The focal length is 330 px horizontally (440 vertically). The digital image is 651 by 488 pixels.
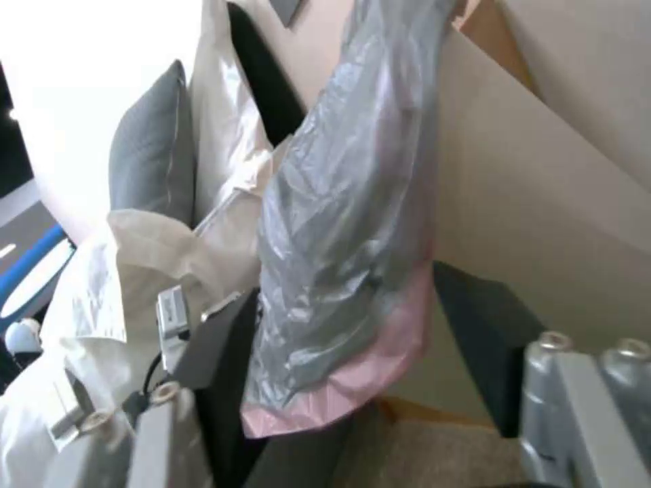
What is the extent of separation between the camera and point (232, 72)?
800 millimetres

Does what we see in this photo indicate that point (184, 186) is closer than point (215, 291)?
No

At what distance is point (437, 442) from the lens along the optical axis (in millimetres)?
606

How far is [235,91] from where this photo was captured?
79.7cm

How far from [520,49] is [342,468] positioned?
0.70m

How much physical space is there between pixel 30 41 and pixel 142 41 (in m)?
0.76

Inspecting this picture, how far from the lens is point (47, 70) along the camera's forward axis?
1365 mm

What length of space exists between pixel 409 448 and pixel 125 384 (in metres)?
0.51

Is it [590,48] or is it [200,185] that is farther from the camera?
[200,185]

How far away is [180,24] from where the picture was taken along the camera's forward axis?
0.85 m

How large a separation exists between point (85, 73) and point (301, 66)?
960 millimetres

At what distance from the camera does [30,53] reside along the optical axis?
53.45 inches

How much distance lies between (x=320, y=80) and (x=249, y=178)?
26.2cm

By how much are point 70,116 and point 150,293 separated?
1.35 meters

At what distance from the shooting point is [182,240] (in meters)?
0.55

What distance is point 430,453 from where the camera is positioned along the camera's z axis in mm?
603

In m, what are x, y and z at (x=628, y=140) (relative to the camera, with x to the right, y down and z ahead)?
(0.485, -0.126, 0.521)

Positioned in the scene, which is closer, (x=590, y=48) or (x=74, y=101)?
(x=590, y=48)

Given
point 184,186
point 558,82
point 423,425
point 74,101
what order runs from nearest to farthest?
point 558,82, point 423,425, point 184,186, point 74,101

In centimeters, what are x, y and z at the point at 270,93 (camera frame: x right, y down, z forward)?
(-13.9, -29.2, 84.1)

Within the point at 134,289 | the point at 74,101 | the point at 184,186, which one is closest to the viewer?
the point at 134,289

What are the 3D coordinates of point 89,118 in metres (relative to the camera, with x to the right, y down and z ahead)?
(-0.989, -0.401, 1.373)

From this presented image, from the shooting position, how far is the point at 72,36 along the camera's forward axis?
118.2 centimetres
